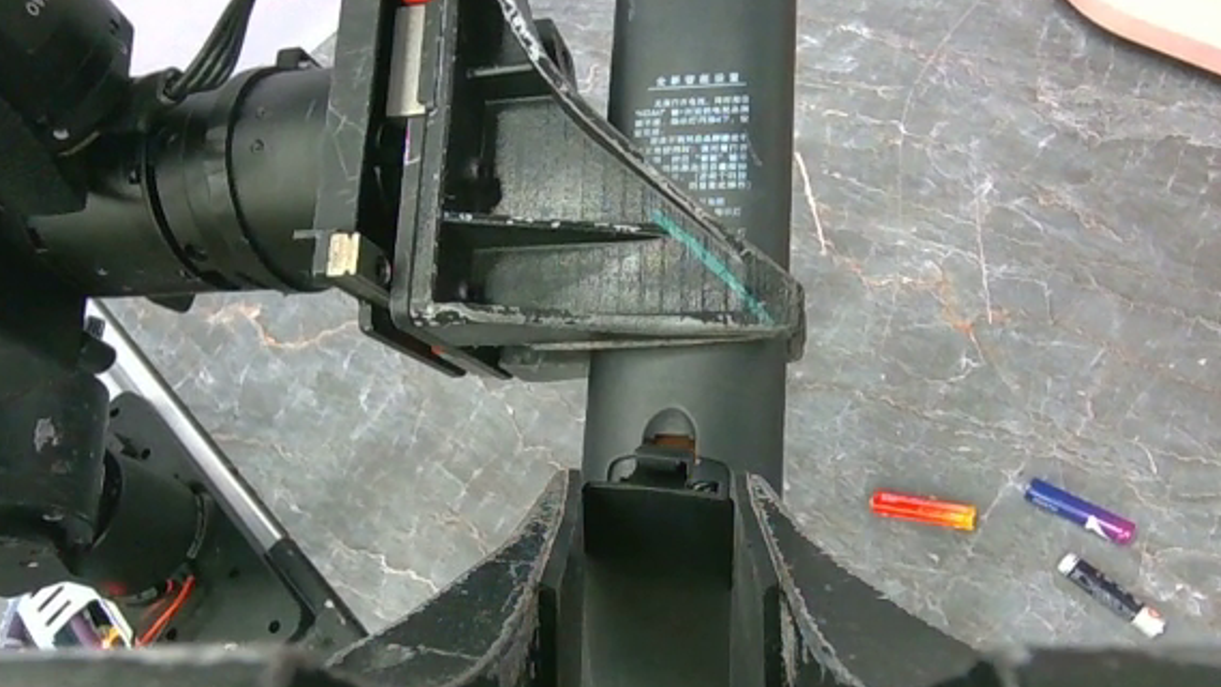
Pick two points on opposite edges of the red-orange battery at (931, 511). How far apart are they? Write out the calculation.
True span ≈ 4.4 cm
Endpoints: (870, 501), (975, 519)
Apparent span = √((975 − 870)² + (519 − 501)²) = 107 px
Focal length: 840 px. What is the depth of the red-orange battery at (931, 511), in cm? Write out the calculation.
Distance from the camera = focal length × true span / apparent span = 840 × 4.4 / 107 = 34.5 cm
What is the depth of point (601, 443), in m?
0.193
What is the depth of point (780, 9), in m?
0.204
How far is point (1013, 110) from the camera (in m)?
0.445
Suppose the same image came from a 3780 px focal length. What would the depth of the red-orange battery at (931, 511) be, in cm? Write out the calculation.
Distance from the camera = focal length × true span / apparent span = 3780 × 4.4 / 107 = 155.4 cm
